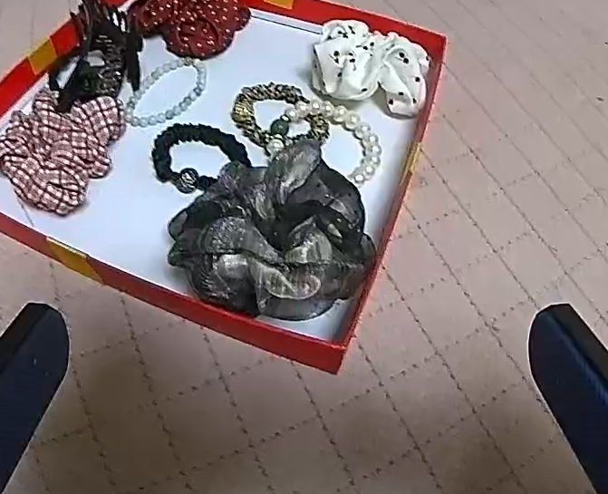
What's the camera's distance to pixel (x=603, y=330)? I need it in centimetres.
28.1 centimetres
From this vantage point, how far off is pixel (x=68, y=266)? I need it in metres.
0.276 metres
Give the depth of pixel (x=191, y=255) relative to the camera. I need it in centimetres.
23.0 centimetres
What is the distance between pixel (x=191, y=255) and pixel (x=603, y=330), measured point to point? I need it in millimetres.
225 millimetres
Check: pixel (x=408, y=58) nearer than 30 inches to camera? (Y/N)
Y
